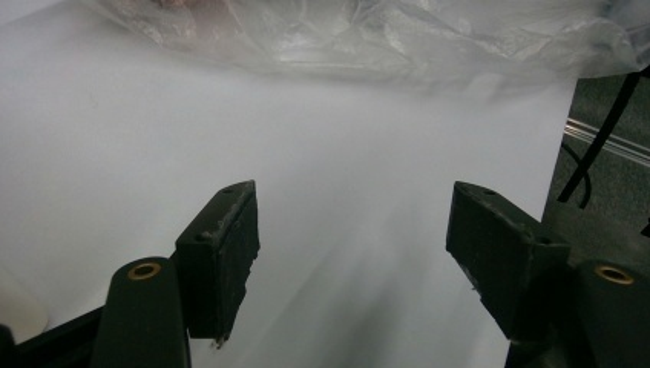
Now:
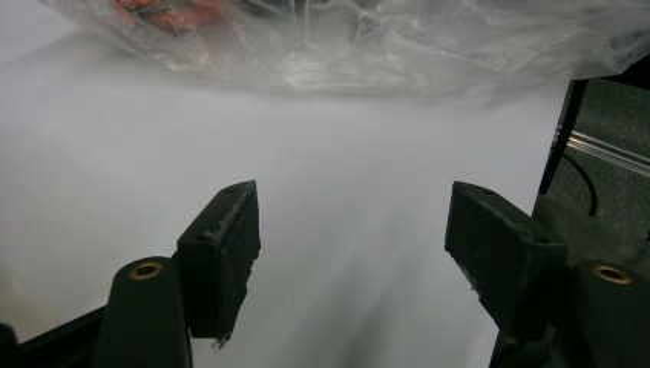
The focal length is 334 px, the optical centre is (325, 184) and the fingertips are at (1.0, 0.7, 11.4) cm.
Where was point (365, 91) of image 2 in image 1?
[363, 74]
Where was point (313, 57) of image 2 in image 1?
[307, 35]
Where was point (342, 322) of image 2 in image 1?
[343, 321]
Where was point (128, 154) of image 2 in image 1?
[119, 136]
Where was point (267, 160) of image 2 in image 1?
[264, 149]
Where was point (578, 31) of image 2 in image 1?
[593, 20]
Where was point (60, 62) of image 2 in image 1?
[43, 32]
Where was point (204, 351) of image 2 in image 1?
[203, 352]
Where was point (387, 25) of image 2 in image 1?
[388, 2]
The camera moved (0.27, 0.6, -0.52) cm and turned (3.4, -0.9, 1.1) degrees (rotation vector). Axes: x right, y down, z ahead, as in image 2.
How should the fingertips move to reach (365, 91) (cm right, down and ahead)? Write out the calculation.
Match in image 1: (363, 74)
Lens distortion: small
Corrected for the turn = (363, 74) rotated by (-3.4, 0.9, -1.1) degrees = (366, 95)
Disparity in y = 95 − 91 = 4 px, too small to triangulate
Estimated depth ≈ 22.9 cm
Right of the camera = (x − centre x) × depth ÷ focal length = (365 − 325) × 22.9 ÷ 334 = 2.7 cm
Down from the camera = (y − centre y) × depth ÷ focal length = (91 − 184) × 22.9 ÷ 334 = -6.4 cm
Offset = (right, down, depth) − fingertips = (2.7, -6.4, 22.9) − (1.0, 0.7, 11.4) = (1.7, -7.1, 11.5) cm
Would closing now pinch that exact spot? no
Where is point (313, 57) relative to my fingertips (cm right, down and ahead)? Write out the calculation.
Match in image 1: (307, 35)
Lens distortion: small
Corrected for the turn = (307, 35) rotated by (-3.4, 0.9, -1.1) degrees = (310, 59)
Disparity in x = 310 − 313 = -3 px, too small to triangulate
Estimated depth ≈ 25.1 cm
Right of the camera = (x − centre x) × depth ÷ focal length = (313 − 325) × 25.1 ÷ 334 = -0.9 cm
Down from the camera = (y − centre y) × depth ÷ focal length = (57 − 184) × 25.1 ÷ 334 = -9.5 cm
Offset = (right, down, depth) − fingertips = (-0.9, -9.5, 25.1) − (1.0, 0.7, 11.4) = (-1.9, -10.2, 13.7) cm
Would closing now pinch that exact spot? no
